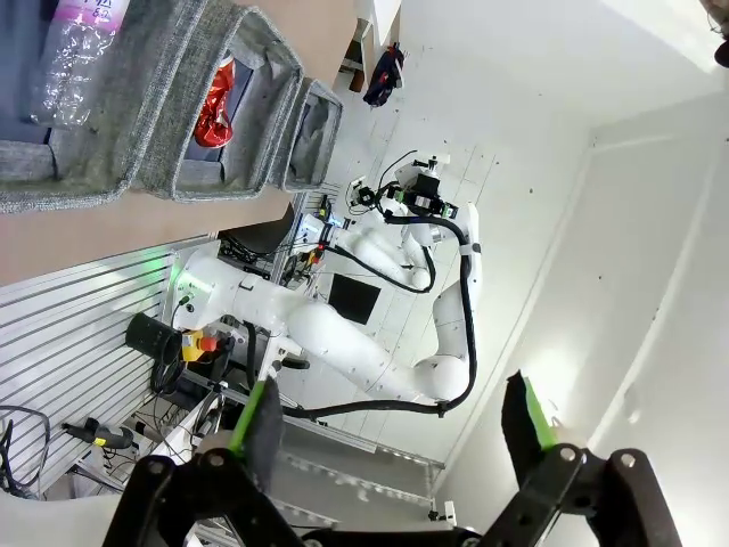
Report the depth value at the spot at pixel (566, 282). 10.4 ft.
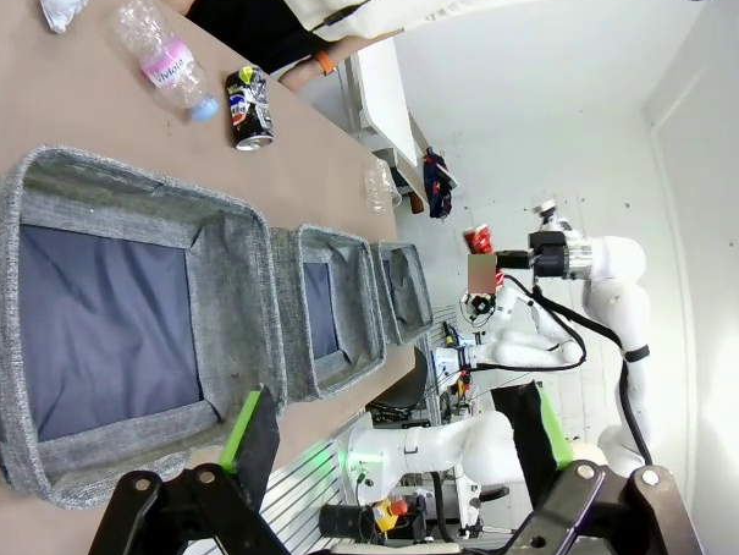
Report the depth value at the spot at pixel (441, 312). 8.8 ft.
